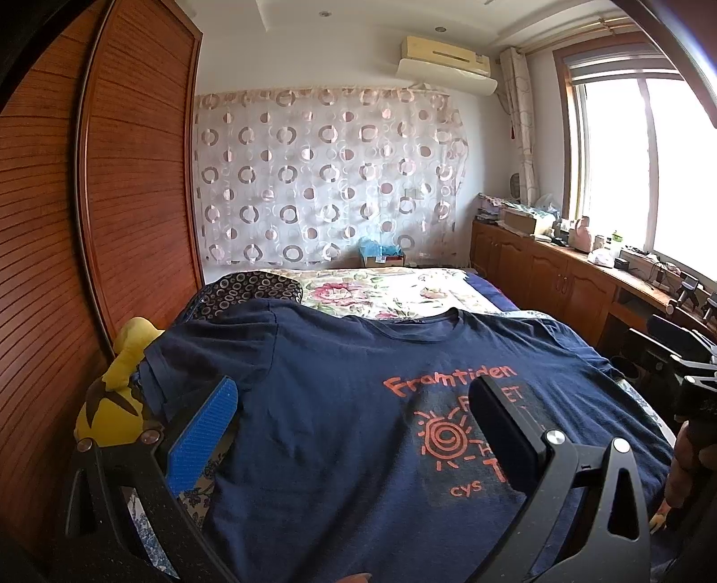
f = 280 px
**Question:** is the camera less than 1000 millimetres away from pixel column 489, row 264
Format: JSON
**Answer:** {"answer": false}

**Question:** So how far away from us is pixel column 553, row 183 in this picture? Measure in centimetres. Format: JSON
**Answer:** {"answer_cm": 150}

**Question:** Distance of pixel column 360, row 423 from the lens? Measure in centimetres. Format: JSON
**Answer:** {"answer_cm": 26}

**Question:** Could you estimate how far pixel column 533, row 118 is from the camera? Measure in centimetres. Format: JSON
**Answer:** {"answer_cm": 143}

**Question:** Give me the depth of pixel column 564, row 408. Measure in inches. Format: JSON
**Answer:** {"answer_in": 10}

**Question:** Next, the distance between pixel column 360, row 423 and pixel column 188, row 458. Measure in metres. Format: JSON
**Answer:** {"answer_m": 0.21}

